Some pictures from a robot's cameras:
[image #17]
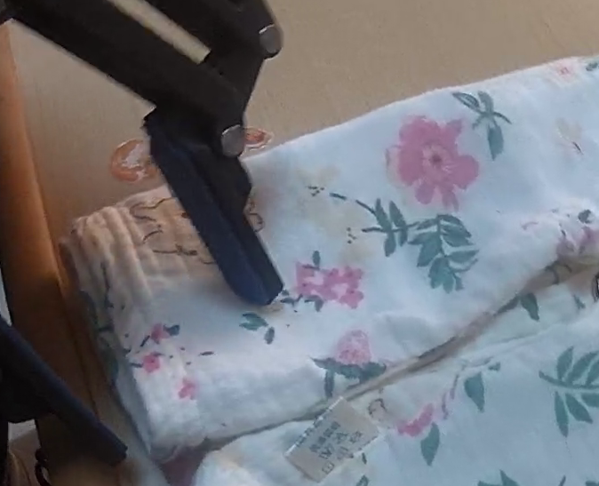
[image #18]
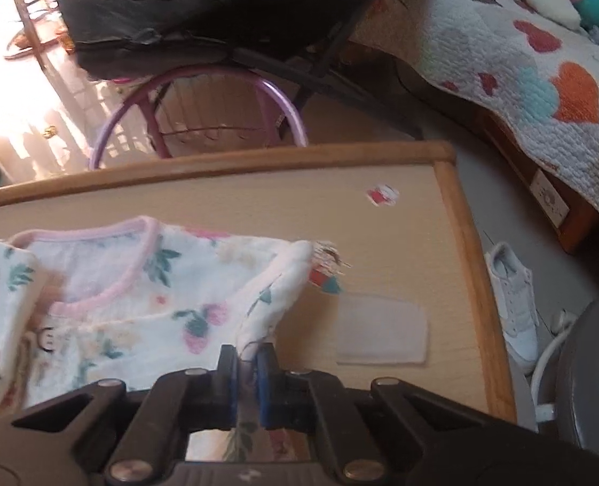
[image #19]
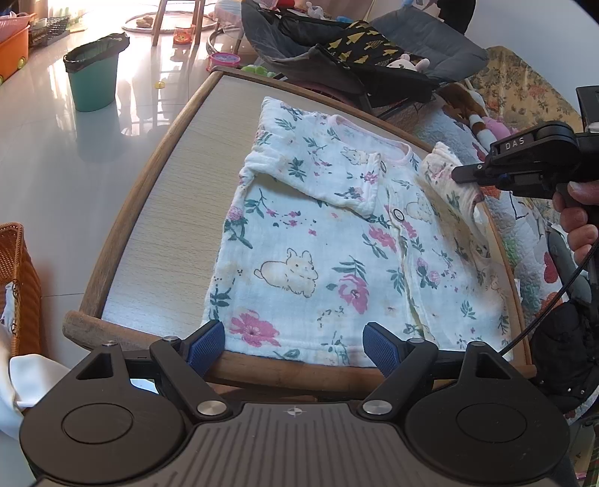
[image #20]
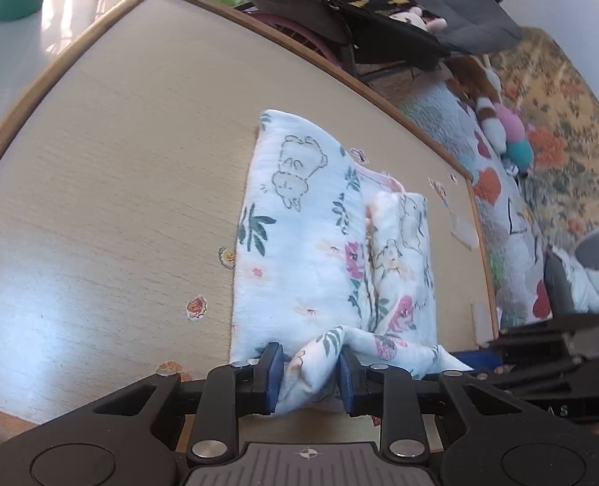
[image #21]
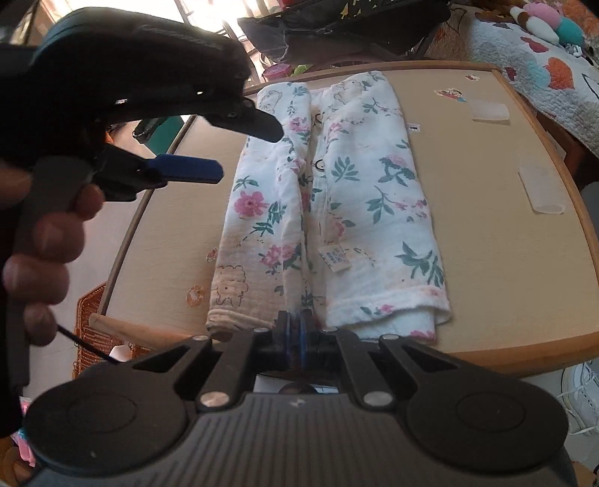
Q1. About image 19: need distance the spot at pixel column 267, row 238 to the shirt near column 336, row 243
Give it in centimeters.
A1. 6.0 centimetres

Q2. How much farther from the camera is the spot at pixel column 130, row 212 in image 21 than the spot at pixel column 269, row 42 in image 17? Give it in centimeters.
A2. 102.0 centimetres

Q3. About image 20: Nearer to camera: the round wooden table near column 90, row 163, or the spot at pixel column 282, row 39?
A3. The round wooden table near column 90, row 163

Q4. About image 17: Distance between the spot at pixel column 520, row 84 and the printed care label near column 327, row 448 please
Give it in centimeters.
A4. 15.3 centimetres

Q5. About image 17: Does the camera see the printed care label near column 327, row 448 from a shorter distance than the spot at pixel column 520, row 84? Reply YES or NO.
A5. YES

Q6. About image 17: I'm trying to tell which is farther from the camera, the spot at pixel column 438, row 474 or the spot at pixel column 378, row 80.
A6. The spot at pixel column 378, row 80

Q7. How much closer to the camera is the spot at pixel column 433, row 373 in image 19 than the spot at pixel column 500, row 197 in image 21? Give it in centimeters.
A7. 9.2 centimetres

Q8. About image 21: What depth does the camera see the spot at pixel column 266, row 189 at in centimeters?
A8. 23.3 centimetres

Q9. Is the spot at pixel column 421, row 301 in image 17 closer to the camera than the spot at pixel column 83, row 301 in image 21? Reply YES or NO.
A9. YES

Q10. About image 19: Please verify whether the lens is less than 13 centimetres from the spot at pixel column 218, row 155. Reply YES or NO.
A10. NO

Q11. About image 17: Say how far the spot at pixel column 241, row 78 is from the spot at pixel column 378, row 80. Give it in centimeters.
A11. 11.7 centimetres

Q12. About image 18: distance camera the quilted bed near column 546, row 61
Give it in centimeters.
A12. 48.7 centimetres

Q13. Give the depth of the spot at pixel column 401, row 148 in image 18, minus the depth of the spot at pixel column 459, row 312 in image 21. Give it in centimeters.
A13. 11.6 centimetres

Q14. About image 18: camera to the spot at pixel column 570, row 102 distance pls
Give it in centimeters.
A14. 46.6 centimetres

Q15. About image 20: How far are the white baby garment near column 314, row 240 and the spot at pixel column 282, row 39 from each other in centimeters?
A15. 26.5 centimetres

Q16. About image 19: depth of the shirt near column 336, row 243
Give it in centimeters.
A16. 23.1 centimetres

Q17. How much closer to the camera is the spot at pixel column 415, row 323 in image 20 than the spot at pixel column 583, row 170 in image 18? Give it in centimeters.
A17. 27.7 centimetres

